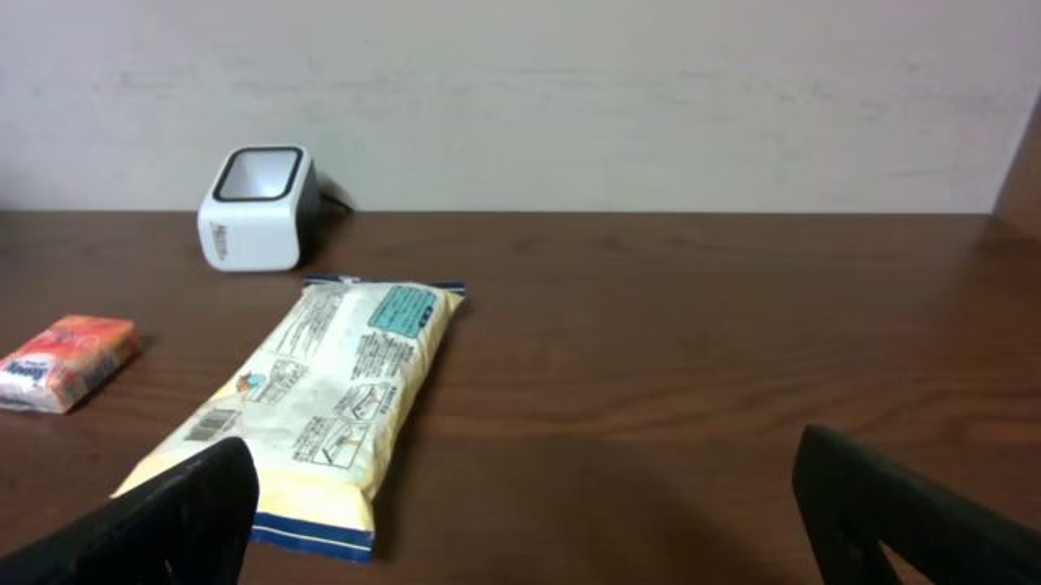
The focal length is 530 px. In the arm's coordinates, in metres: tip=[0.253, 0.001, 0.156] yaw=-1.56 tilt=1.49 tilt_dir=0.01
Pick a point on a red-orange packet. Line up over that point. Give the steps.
Red-orange packet: pixel (59, 366)
Where the gripper would land: below the image
Gap right in the image ~ -0.290 m
Gap up in the image ~ 0.197 m
Image right, in the arm's axes = (cos(yaw), sin(yaw)) = (cos(-1.56), sin(-1.56)) = (0.011, -1.000)
Image up, in the arm's axes = (-sin(yaw), cos(yaw)) = (1.000, 0.011)
Move = gap right * image right + gap up * image up = -0.290 * (0.011, -1.000) + 0.197 * (1.000, 0.011) = (0.194, 0.292) m
Goal = tip + move = (0.253, 0.001) + (0.194, 0.292) = (0.447, 0.293) m
Distance to move = sqrt(0.194**2 + 0.292**2) = 0.351 m
Lined up before moving (within 0.02 m)? 0.351 >= 0.02, so no
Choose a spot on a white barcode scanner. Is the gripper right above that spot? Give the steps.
White barcode scanner: pixel (257, 212)
Where the gripper would land: below the image
Gap right in the image ~ -0.231 m
Gap up in the image ~ 0.373 m
Image right, in the arm's axes = (cos(yaw), sin(yaw)) = (cos(-1.56), sin(-1.56)) = (0.011, -1.000)
Image up, in the arm's axes = (-sin(yaw), cos(yaw)) = (1.000, 0.011)
Move = gap right * image right + gap up * image up = -0.231 * (0.011, -1.000) + 0.373 * (1.000, 0.011) = (0.370, 0.235) m
Goal = tip + move = (0.253, 0.001) + (0.370, 0.235) = (0.623, 0.236) m
Distance to move = sqrt(0.370**2 + 0.235**2) = 0.438 m
Lined up (within 0.02 m)? 0.438 >= 0.02, so no
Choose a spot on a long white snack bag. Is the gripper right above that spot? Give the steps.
Long white snack bag: pixel (313, 403)
Where the gripper would land: below the image
Gap right in the image ~ -0.112 m
Gap up in the image ~ 0.155 m
Image right, in the arm's axes = (cos(yaw), sin(yaw)) = (cos(-1.56), sin(-1.56)) = (0.011, -1.000)
Image up, in the arm's axes = (-sin(yaw), cos(yaw)) = (1.000, 0.011)
Move = gap right * image right + gap up * image up = -0.112 * (0.011, -1.000) + 0.155 * (1.000, 0.011) = (0.154, 0.114) m
Goal = tip + move = (0.253, 0.001) + (0.154, 0.114) = (0.407, 0.115) m
Distance to move = sqrt(0.154**2 + 0.114**2) = 0.192 m
Lined up (within 0.02 m)? 0.192 >= 0.02, so no
